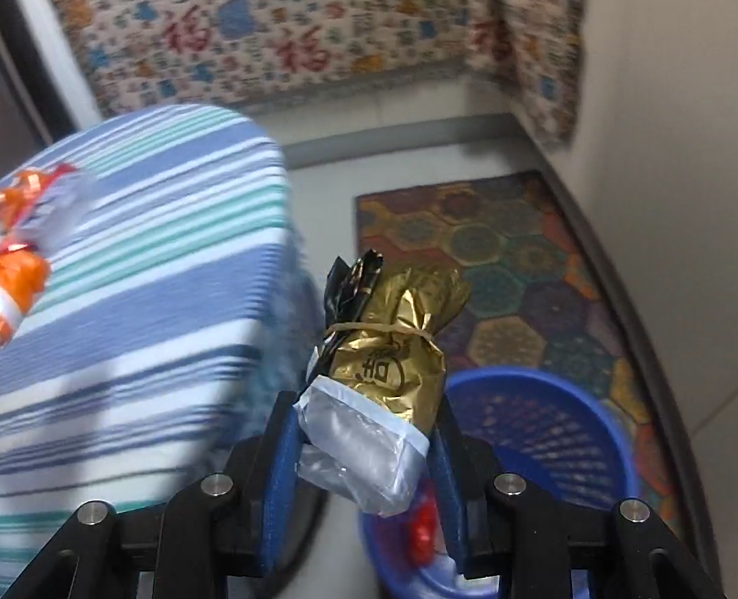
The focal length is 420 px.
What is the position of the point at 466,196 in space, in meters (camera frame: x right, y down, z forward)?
(0.224, -0.235, 0.934)

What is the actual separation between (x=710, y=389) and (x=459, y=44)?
0.836 m

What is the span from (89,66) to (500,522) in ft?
3.672

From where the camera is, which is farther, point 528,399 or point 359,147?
point 359,147

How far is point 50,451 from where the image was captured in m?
0.172

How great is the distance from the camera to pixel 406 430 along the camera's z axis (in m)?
0.091

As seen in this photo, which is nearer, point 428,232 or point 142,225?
point 142,225

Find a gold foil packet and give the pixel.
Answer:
(396,371)

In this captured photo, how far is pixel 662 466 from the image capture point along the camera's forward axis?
502mm

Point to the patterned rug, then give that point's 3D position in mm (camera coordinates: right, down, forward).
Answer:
(506, 254), at (274, -90, 812)

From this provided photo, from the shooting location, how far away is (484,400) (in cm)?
42.1

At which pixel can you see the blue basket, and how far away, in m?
[562, 426], 0.399 m

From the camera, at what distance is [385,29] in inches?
30.65

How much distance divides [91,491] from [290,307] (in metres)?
0.156

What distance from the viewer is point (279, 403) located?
0.104 metres

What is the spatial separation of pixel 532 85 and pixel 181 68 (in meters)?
0.749

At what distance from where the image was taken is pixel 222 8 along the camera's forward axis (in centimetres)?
69.6

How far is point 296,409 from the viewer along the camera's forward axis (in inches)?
3.98

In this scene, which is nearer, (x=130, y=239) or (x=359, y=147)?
(x=130, y=239)

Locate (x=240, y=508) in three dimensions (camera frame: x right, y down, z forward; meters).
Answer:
(-0.024, 0.040, 0.070)
